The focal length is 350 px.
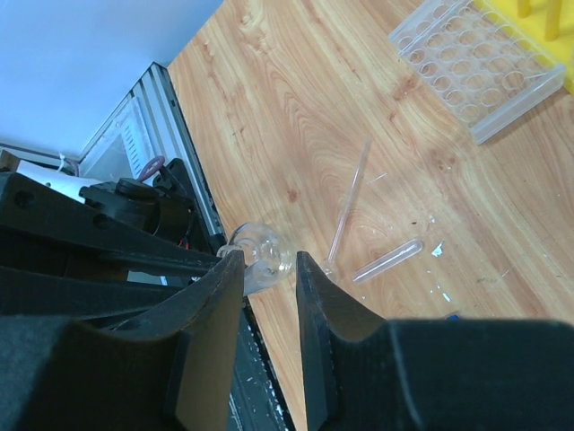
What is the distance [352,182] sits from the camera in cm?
37.9

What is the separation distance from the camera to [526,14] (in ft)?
0.951

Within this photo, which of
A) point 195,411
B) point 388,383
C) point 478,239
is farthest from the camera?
point 478,239

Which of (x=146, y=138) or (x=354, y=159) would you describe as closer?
(x=354, y=159)

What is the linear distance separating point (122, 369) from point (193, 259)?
0.142 metres

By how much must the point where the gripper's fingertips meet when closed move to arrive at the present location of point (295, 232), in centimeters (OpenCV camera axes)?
(2.0, 0.3, 26.3)

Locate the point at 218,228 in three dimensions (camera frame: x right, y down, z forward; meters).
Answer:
(-0.092, 0.021, 0.488)

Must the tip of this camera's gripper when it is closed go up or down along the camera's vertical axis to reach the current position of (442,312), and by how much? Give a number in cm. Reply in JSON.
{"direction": "down", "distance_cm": 7.0}

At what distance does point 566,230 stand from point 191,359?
1.038ft

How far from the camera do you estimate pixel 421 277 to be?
327 millimetres

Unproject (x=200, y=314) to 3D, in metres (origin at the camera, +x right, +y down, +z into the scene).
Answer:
(-0.019, 0.023, 0.080)

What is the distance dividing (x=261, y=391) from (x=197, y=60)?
49.2 cm

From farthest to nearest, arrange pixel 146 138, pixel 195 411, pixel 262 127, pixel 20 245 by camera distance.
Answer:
pixel 146 138 > pixel 262 127 > pixel 20 245 > pixel 195 411

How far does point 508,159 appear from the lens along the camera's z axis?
29.8cm

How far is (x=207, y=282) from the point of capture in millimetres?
104

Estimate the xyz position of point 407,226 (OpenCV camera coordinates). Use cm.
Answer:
(12.0, 1.3, 34.0)

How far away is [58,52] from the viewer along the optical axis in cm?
53.9

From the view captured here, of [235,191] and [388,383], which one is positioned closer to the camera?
[388,383]

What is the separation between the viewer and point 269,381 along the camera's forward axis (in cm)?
40.8

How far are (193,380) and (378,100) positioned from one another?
36.5 cm

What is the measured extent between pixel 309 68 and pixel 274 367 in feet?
1.187

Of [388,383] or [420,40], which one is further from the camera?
[420,40]

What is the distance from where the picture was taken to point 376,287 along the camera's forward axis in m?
0.350

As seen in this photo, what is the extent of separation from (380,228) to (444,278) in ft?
0.249

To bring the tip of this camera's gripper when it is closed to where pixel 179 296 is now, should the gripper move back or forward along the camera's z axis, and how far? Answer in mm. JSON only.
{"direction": "back", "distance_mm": 56}

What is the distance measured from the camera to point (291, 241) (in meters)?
0.414

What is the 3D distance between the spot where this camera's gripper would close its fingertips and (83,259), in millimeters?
95
